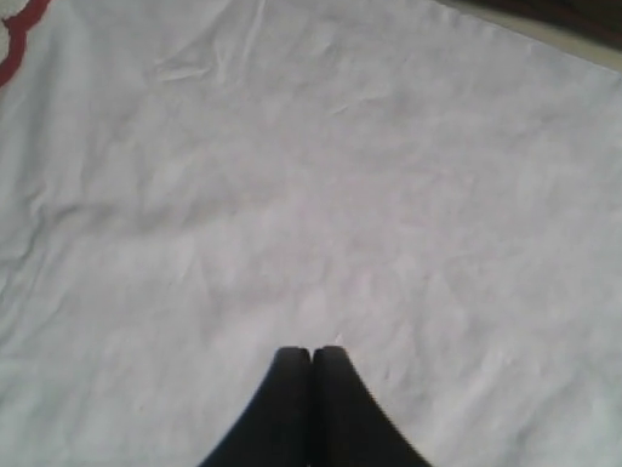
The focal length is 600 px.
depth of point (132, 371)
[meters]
0.287 m

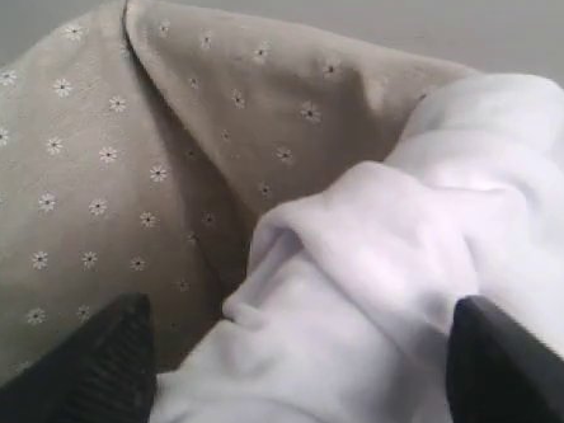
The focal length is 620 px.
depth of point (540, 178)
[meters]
0.158 m

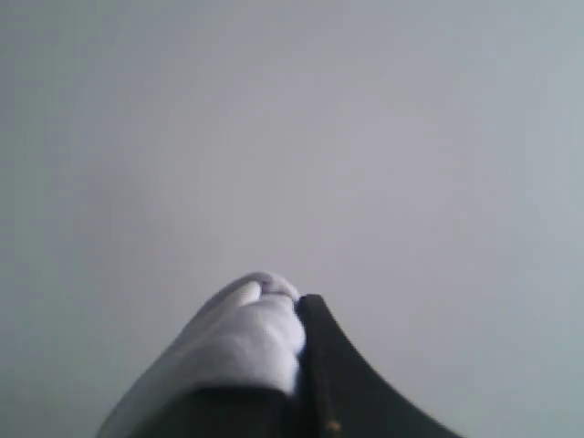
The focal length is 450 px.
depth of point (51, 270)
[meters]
0.411 m

